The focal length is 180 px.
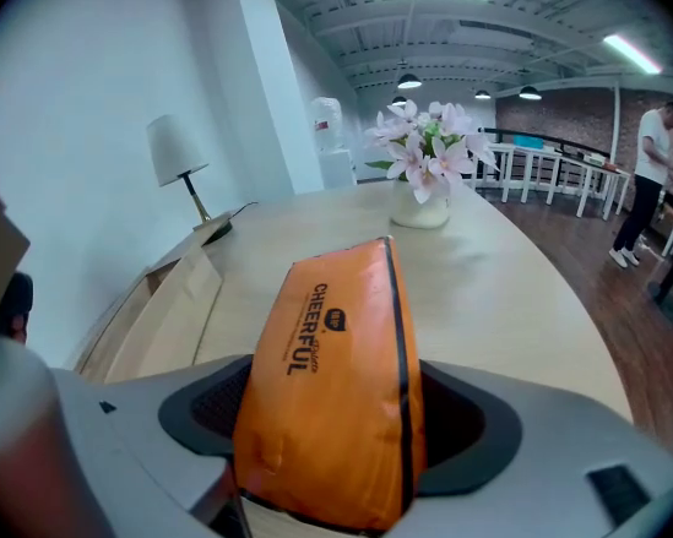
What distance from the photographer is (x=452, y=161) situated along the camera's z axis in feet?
0.632

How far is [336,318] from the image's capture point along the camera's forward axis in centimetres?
9.7

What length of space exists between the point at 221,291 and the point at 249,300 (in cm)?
7.5

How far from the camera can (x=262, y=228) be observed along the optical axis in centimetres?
45.4

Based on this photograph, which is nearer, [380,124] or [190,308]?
[190,308]

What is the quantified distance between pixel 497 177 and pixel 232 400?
3.858 metres

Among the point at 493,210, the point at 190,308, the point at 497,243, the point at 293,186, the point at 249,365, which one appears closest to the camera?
the point at 249,365

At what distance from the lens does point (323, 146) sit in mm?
1425

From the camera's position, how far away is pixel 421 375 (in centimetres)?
7.6

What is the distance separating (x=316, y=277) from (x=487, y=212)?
0.367 m

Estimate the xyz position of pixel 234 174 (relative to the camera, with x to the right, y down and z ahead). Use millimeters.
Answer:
(-557, -517, 875)

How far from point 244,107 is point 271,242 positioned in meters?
0.947

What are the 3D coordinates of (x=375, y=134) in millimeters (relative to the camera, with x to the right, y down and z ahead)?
(57, -197, 232)

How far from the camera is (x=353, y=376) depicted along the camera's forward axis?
7.2 centimetres

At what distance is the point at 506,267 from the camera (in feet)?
0.587

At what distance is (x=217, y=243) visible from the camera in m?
0.460

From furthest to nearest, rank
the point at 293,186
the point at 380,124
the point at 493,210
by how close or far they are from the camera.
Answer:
1. the point at 293,186
2. the point at 493,210
3. the point at 380,124

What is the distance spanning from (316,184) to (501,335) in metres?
1.423

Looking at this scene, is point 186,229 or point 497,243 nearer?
point 497,243

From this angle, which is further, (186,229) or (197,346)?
(186,229)

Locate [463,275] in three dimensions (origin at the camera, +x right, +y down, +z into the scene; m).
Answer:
(0.148, 0.007, 0.190)

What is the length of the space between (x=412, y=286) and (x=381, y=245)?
0.315 feet

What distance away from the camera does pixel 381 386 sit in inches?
2.62
